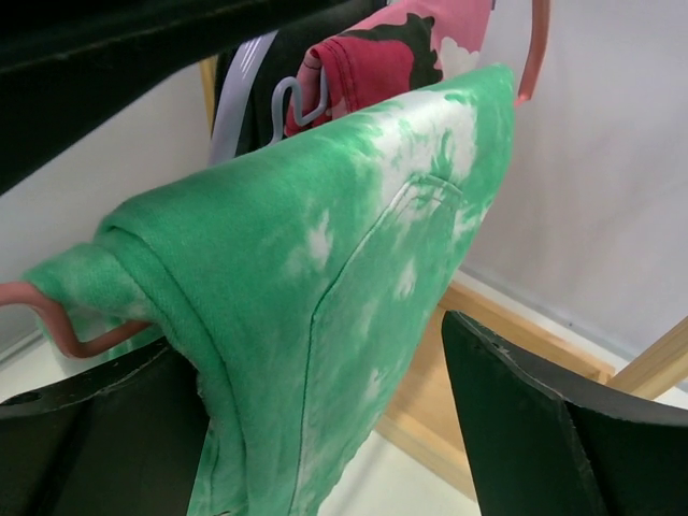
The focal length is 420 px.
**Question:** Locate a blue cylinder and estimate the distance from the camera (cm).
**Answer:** no blue cylinder in this image

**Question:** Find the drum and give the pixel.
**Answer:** not in the image

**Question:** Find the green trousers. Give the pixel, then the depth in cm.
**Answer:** x=355, y=280, 16.4 centimeters

